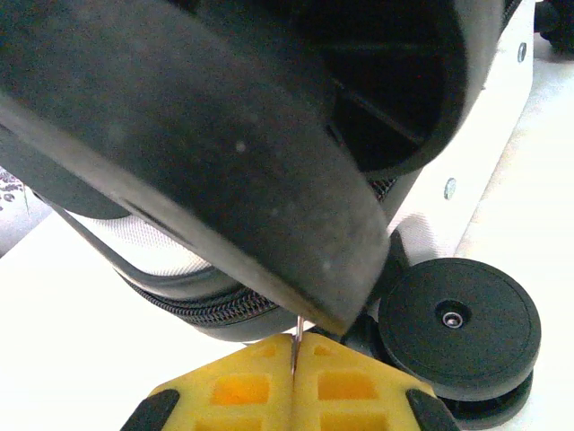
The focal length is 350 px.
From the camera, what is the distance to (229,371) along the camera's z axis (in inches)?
2.81

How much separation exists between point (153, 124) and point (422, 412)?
6.0 cm

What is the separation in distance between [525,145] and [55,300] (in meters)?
0.46

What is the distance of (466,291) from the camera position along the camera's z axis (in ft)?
0.41

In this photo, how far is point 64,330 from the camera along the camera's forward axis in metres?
0.34

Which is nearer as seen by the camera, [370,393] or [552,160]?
[370,393]

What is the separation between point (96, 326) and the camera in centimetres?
31.7

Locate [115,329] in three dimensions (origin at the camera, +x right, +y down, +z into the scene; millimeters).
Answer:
(-149, 95, 303)

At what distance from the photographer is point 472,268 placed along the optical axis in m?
0.13

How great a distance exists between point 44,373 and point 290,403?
349mm

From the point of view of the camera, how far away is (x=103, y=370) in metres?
0.28

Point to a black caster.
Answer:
[459, 321]

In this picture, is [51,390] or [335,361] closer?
[335,361]

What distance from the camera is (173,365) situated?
0.25 m

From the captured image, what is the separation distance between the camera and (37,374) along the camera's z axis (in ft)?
1.04

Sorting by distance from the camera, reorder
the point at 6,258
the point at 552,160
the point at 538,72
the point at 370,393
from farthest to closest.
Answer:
the point at 6,258
the point at 538,72
the point at 552,160
the point at 370,393

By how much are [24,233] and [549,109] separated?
2.424ft

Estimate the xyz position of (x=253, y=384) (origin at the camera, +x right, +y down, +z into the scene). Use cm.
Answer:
(-0.7, 3.4, 7.2)
